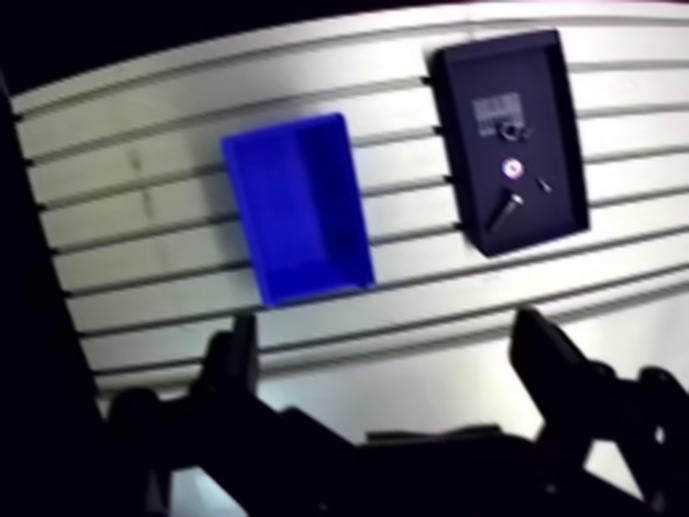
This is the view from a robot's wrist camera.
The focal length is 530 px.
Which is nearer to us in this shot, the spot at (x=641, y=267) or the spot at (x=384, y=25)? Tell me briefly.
The closer one is the spot at (x=384, y=25).
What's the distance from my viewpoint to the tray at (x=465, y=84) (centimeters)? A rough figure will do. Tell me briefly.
That's 48 cm.
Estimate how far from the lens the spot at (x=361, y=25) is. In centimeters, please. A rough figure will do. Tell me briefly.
The spot at (x=361, y=25) sits about 46 cm away.
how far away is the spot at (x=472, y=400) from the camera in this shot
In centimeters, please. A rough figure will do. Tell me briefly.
That's 59 cm.
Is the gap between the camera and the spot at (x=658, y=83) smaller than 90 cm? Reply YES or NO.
YES
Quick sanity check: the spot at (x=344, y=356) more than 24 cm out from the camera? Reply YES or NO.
YES
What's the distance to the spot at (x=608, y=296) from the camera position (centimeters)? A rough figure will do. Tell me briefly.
The camera is 58 cm from the spot at (x=608, y=296).
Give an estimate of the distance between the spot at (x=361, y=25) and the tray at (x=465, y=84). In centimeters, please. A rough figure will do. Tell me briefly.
Close to 11 cm.
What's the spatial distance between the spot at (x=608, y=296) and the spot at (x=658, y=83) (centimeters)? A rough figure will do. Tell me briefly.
Around 26 cm.
